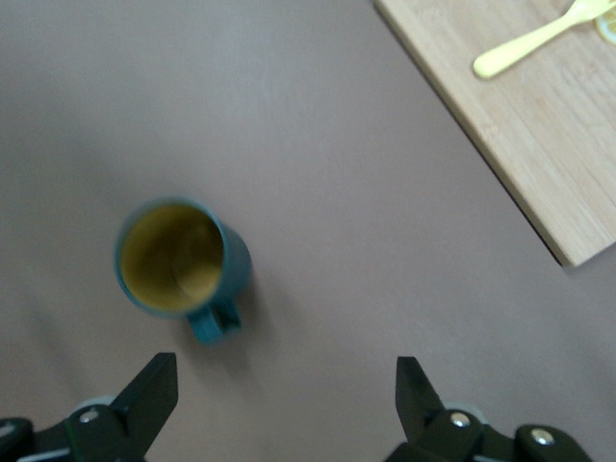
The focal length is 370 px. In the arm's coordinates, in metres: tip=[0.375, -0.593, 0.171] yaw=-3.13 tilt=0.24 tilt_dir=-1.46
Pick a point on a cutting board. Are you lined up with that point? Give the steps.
Cutting board: pixel (540, 120)
Where the gripper would land: (305, 333)
Error right in the image ≈ 0.225 m
Error up in the image ≈ 0.192 m
Image right, in the arm's axes = (cos(yaw), sin(yaw)) = (cos(-3.13), sin(-3.13)) = (-1.000, -0.012)
Image up, in the arm's axes = (-sin(yaw), cos(yaw)) = (0.012, -1.000)
Move = error right × image right + error up × image up = 0.225 × (-1.000, -0.012) + 0.192 × (0.012, -1.000) = (-0.223, -0.195) m
Target = tip + move = (0.375, -0.593) + (-0.223, -0.195) = (0.152, -0.788) m
Length of the move = √((-0.223)² + (-0.195)²) = 0.296 m
Lined up (within 0.02 m)? 0.296 ≥ 0.02, so no
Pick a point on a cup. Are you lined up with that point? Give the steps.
Cup: pixel (183, 264)
Where the gripper would land: (305, 333)
Error right in the image ≈ -0.115 m
Error up in the image ≈ 0.065 m
Image right, in the arm's axes = (cos(yaw), sin(yaw)) = (cos(-3.13), sin(-3.13)) = (-1.000, -0.012)
Image up, in the arm's axes = (-sin(yaw), cos(yaw)) = (0.012, -1.000)
Move = error right × image right + error up × image up = -0.115 × (-1.000, -0.012) + 0.065 × (0.012, -1.000) = (0.116, -0.064) m
Target = tip + move = (0.375, -0.593) + (0.116, -0.064) = (0.491, -0.657) m
Length of the move = √(0.116² + (-0.064)²) = 0.132 m
Lined up (within 0.02 m)? 0.132 ≥ 0.02, so no
